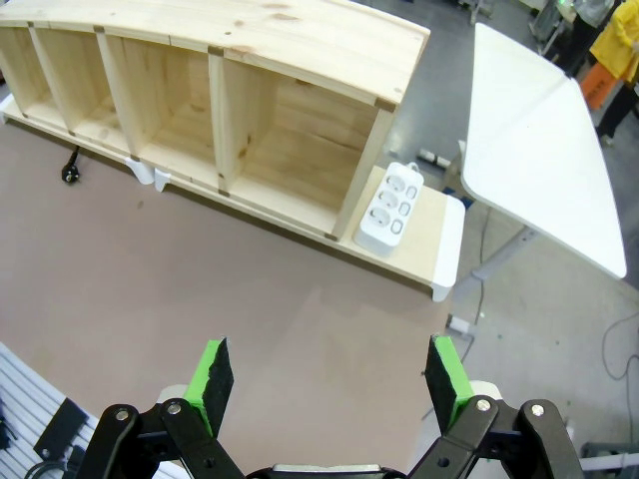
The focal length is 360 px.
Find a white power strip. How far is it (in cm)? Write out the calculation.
Pixel: (384, 222)
Opposite edges: (372, 198), (410, 215)
Size in the image = √((410 − 372)² + (215 − 198)²) = 42 px
Actual size ≈ 7.0 cm
Depth = focal length × actual size ÷ size in the image = 360 × 7.0 ÷ 42 = 60.0 cm
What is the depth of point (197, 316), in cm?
53.3
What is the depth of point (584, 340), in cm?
169.2
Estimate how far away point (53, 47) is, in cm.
42.2
